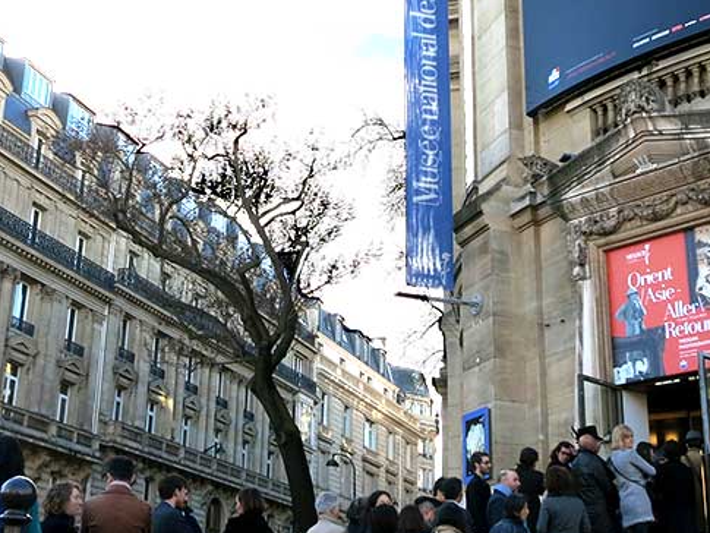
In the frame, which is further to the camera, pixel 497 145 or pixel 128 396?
pixel 128 396

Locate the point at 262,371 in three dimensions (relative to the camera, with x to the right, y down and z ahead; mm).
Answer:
(-1900, 2128, 21066)

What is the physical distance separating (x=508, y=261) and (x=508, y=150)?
2048 millimetres

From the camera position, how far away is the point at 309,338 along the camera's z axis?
64.5 meters

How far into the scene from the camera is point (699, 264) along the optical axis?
1509 cm

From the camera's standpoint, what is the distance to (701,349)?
14741mm

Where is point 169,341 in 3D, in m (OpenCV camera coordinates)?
(-9.64, 3.88, 52.96)

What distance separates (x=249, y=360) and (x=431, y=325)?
5.31 meters

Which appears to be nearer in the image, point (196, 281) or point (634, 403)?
point (634, 403)

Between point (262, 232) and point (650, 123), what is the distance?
9.87 metres

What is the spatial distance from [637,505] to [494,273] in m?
6.25

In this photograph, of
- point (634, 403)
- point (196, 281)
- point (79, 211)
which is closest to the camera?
point (634, 403)

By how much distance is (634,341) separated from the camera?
15.6 m

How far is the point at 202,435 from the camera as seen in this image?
56491mm

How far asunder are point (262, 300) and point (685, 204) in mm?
13049

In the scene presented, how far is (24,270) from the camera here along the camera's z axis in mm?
42856

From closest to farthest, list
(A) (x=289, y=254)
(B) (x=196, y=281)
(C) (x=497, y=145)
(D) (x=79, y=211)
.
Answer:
(C) (x=497, y=145) < (A) (x=289, y=254) < (B) (x=196, y=281) < (D) (x=79, y=211)

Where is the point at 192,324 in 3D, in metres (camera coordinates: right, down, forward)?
(-4.01, 1.41, 25.24)

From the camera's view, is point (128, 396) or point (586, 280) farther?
point (128, 396)

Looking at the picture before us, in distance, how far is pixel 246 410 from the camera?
61.5m

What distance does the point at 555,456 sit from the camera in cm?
1087

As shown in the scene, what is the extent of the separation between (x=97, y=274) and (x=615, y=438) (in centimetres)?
3895

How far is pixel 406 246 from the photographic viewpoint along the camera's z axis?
58.8 feet
